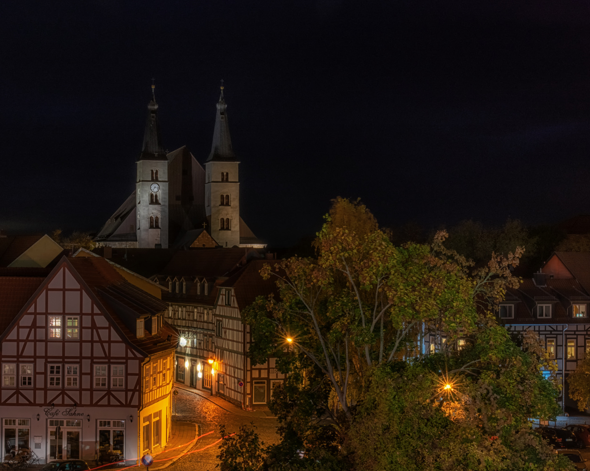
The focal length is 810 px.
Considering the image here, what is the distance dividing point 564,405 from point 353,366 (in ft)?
97.0

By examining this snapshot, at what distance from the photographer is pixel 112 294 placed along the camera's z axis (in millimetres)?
42047

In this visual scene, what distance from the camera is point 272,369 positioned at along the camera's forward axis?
186ft

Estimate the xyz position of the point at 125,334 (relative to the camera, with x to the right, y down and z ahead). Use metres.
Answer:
(-8.53, 4.99, 40.72)

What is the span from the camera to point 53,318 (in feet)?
133

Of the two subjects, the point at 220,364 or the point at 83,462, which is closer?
the point at 83,462

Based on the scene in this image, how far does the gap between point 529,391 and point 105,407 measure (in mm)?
23626

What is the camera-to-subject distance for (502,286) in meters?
26.5

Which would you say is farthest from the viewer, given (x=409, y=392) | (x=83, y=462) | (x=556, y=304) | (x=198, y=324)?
(x=198, y=324)

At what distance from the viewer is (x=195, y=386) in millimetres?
67046

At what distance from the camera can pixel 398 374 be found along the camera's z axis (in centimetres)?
2391

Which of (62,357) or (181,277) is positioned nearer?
(62,357)

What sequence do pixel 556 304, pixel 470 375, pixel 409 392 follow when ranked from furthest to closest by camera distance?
1. pixel 556 304
2. pixel 470 375
3. pixel 409 392

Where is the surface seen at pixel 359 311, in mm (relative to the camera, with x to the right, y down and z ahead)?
(2103, 2473, 26336)

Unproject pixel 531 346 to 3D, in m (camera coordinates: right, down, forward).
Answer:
(7.35, 3.46, 25.22)

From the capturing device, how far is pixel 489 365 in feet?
83.2

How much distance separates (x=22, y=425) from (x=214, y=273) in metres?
31.5

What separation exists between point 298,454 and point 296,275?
19.0 feet

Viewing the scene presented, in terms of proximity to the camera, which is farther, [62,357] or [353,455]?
[62,357]

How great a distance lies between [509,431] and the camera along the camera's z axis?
23.7 metres

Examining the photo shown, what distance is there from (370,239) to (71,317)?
820 inches

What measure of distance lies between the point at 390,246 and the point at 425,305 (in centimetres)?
216

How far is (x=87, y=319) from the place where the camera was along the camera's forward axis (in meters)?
40.5
